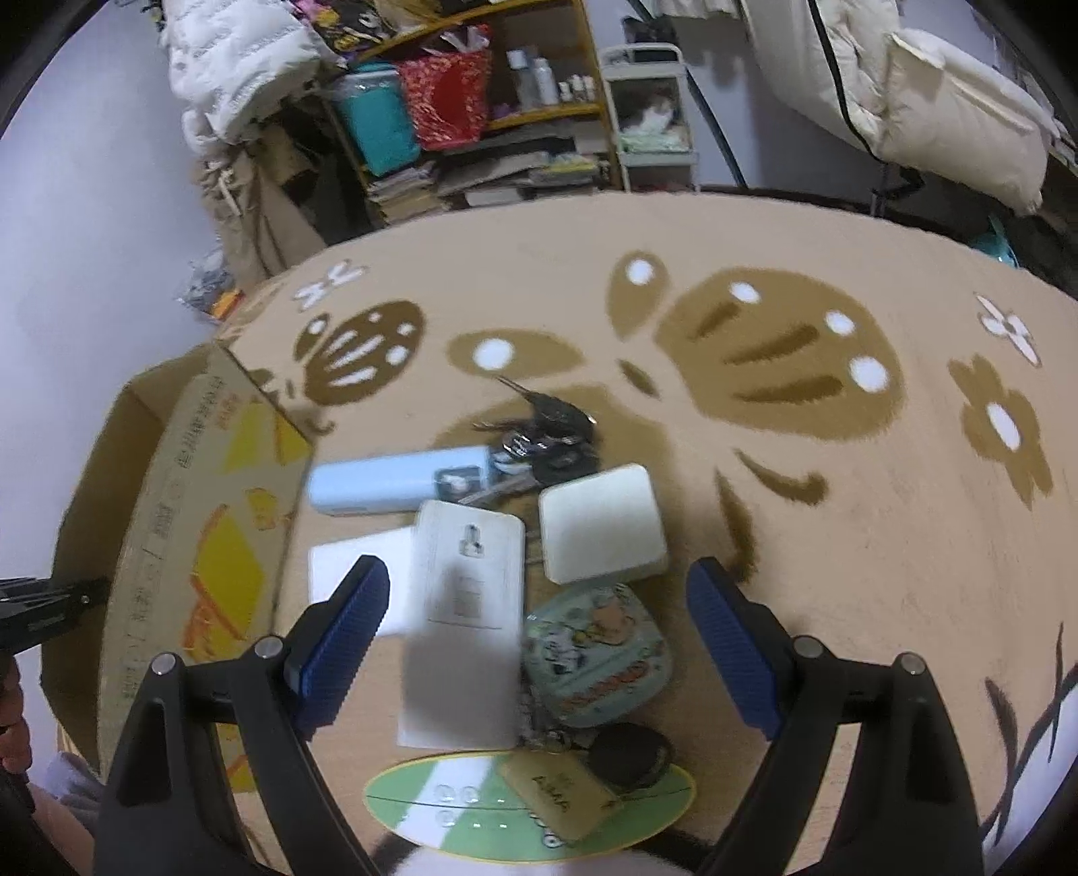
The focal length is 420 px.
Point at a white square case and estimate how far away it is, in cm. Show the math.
Position in the image: (600, 521)
Edge pixels: (541, 540), (660, 517)
Size in pixels = √((660 − 541)² + (540 − 517)²) = 121 px
Real size ≈ 5.3 cm
Distance = focal length × real size / size in pixels = 420 × 5.3 / 121 = 18.4 cm
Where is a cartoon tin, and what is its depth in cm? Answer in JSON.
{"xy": [595, 653], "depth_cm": 14.2}
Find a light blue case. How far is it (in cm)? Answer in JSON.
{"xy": [396, 481], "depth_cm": 20.8}
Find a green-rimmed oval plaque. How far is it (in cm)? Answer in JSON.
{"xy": [439, 796], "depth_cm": 13.1}
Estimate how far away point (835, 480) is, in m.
0.169
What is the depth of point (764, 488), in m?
0.179
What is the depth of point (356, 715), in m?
0.163
